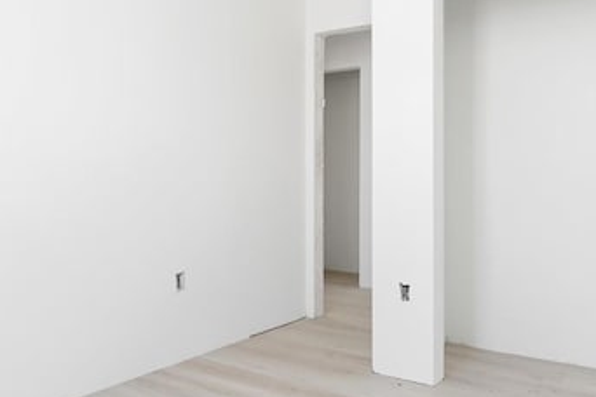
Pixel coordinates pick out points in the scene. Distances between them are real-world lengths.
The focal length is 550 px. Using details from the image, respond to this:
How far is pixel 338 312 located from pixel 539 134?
2259 mm

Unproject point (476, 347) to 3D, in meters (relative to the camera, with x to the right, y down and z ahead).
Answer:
(1.21, 1.00, 3.65)

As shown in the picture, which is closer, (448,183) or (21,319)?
(21,319)

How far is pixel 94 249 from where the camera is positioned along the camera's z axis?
10.5 ft

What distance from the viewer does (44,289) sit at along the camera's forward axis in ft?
9.87

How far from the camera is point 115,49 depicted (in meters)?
3.24

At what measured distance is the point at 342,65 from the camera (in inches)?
217

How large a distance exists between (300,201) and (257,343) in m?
1.16

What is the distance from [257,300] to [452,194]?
5.33ft

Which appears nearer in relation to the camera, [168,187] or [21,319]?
[21,319]

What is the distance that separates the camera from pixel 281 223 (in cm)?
435

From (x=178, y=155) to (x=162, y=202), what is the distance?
0.31 m

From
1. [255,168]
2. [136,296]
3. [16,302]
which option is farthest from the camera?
[255,168]

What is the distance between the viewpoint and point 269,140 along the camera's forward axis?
4207 millimetres

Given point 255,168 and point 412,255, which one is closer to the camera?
point 412,255

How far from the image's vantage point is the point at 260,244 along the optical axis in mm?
4185

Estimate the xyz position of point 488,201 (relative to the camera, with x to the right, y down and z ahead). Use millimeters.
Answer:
(1279, 18, 3545)

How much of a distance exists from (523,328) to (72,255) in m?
2.69

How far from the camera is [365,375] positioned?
10.7 ft

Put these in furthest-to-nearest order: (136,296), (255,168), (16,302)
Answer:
1. (255,168)
2. (136,296)
3. (16,302)

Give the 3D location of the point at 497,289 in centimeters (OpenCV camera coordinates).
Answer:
(133, 61, 355)

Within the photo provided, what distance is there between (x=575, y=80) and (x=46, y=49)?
9.69 feet

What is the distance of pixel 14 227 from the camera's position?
2.88 meters
